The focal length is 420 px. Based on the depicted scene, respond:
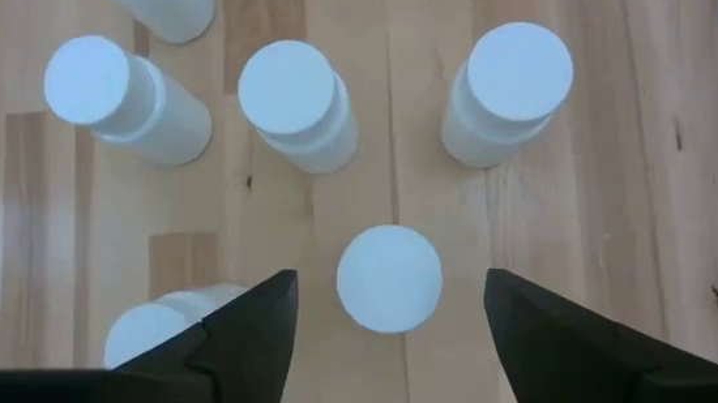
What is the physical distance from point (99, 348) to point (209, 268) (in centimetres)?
7.4

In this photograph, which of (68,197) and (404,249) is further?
(68,197)

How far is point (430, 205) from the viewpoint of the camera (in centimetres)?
21.4

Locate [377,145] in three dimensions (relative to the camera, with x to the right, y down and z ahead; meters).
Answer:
(0.010, -0.029, 0.220)

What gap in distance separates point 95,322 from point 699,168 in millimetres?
315

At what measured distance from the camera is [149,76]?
0.17 m

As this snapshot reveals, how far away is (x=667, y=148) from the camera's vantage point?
0.679 ft

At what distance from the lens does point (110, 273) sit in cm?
22.4

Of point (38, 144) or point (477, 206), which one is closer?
point (477, 206)

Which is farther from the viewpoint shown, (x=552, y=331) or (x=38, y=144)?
(x=38, y=144)

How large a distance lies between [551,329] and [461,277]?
13.4 centimetres

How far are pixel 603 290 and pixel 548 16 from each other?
0.14 metres

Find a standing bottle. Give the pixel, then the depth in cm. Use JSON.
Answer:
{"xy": [388, 278], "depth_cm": 14.2}

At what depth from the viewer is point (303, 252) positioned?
0.711 ft

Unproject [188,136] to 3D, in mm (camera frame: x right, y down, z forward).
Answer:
(-84, -32, 208)

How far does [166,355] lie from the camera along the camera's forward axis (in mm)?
61

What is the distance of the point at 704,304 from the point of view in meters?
0.20

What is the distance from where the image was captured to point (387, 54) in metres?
0.23
